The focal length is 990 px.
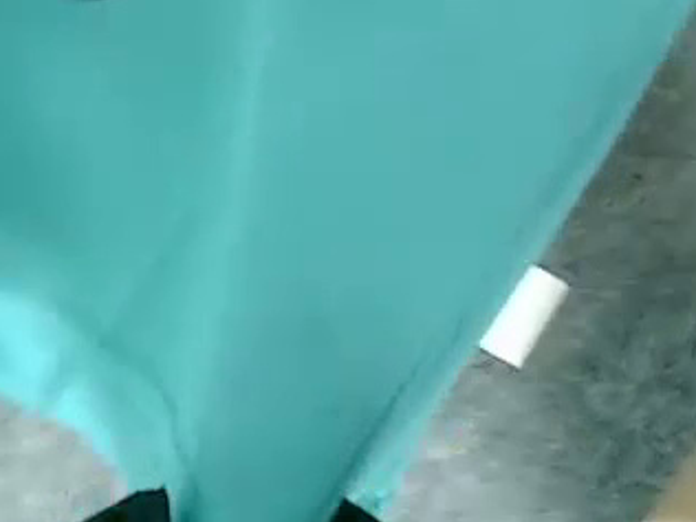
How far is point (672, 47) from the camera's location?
18.4 cm

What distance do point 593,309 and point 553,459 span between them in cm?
3.3

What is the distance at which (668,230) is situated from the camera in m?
0.20

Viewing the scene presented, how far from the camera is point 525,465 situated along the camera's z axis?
20.8 centimetres

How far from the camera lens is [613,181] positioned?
191 mm

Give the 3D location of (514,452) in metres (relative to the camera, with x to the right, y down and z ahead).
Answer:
(0.034, 0.039, 0.207)

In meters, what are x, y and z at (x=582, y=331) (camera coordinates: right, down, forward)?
(0.046, 0.014, 0.201)

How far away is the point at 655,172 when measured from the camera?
0.630 feet

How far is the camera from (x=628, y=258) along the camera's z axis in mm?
198

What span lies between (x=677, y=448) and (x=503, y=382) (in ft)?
0.14

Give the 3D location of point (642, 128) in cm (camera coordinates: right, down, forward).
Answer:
(5.2, -2.3, 18.8)

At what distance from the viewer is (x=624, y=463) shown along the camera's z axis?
0.698ft

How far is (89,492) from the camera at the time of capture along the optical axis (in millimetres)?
190

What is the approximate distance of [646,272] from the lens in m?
0.20
